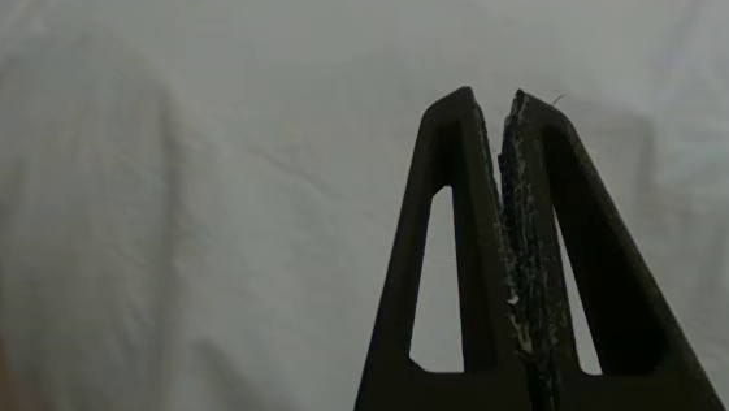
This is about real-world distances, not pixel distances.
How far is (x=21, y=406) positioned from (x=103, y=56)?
274 millimetres

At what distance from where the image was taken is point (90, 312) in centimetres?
51.8

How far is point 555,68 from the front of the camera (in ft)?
1.457

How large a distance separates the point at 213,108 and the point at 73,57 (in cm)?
10.3

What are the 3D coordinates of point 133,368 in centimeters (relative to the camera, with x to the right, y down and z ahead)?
(-13.6, 9.6, 51.8)

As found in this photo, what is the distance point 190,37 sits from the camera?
0.488 metres

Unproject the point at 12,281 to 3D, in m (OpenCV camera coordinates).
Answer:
(-0.215, 0.046, 0.540)

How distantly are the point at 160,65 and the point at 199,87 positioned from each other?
0.093 ft

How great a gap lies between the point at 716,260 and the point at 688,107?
0.084 m

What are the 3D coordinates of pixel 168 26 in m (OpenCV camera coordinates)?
(-0.113, -0.104, 0.495)

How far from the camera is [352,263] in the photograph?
0.464m

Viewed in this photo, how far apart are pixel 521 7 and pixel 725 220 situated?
0.161 metres

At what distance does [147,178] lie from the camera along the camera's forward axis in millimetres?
486

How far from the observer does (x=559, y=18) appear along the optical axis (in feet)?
1.497

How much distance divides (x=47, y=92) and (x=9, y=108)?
0.099 feet

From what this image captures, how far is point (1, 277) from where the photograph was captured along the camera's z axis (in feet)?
1.825

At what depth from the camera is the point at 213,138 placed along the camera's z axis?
0.472 metres

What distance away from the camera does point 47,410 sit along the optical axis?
59.6cm
